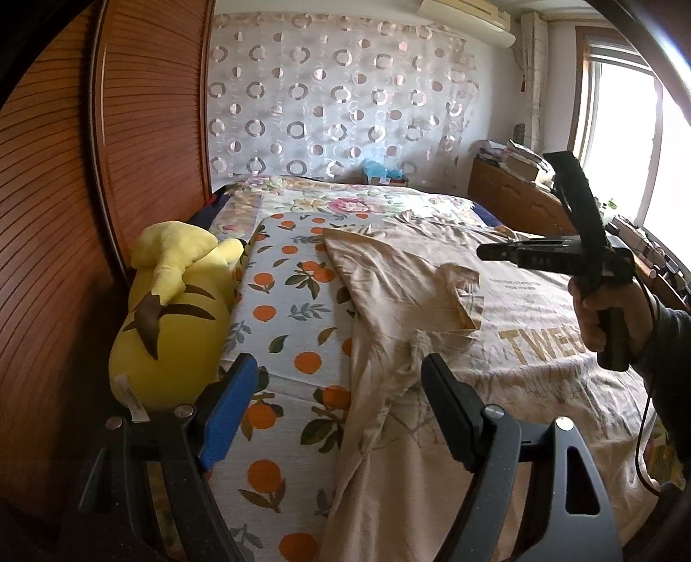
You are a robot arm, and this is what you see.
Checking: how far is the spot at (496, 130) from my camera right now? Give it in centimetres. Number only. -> 174.6
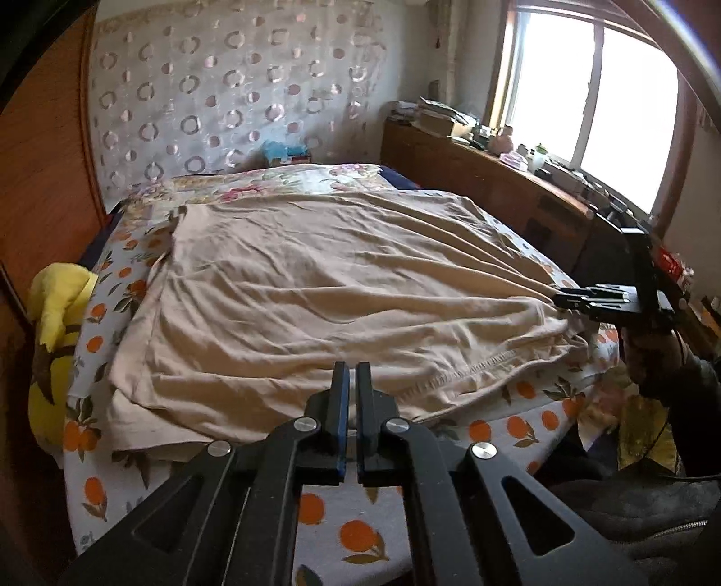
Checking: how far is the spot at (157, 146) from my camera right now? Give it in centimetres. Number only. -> 131.4
